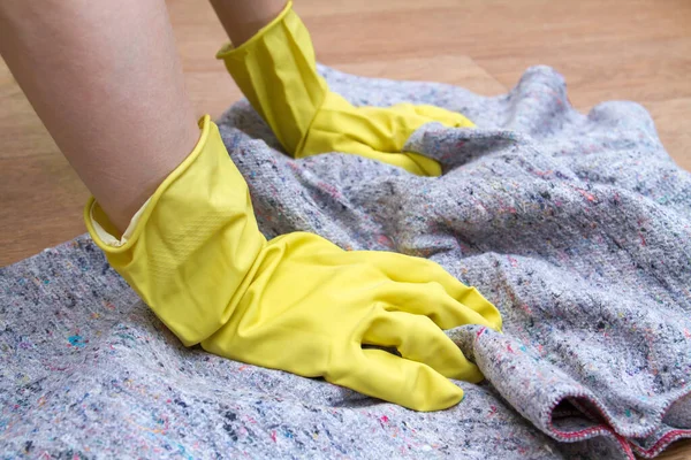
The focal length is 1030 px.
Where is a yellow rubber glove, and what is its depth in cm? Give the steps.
Pixel: (291, 290)
Edges: (88, 204), (481, 376)
Apparent size = √((481 − 88)² + (376 − 204)²) = 429 px
Real size ≈ 25.6 cm
Depth = focal length × real size ÷ apparent size = 1030 × 25.6 ÷ 429 = 61.5 cm
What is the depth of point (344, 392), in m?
0.61
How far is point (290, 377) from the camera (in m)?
0.61
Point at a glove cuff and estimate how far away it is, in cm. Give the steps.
Pixel: (190, 240)
Edges: (172, 330), (213, 123)
Apparent size = √((213 − 172)² + (330 − 123)²) = 211 px
Real size ≈ 12.2 cm
Depth = focal length × real size ÷ apparent size = 1030 × 12.2 ÷ 211 = 59.6 cm
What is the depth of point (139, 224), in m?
0.56
